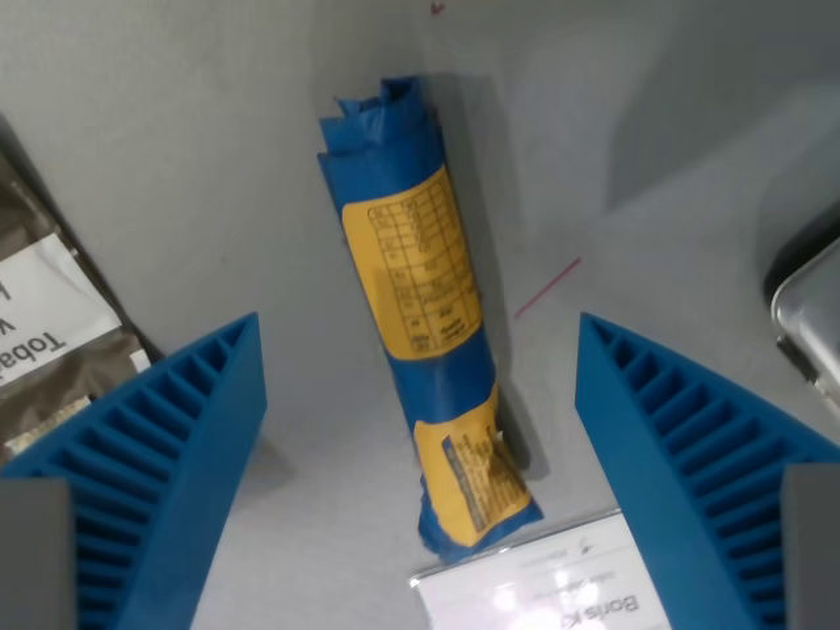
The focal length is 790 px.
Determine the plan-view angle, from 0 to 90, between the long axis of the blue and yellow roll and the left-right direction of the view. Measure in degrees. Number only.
74
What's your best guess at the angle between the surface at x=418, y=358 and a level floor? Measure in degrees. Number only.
22
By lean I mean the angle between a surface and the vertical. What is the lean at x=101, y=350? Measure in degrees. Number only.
84
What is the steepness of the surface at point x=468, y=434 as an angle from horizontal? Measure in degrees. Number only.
16
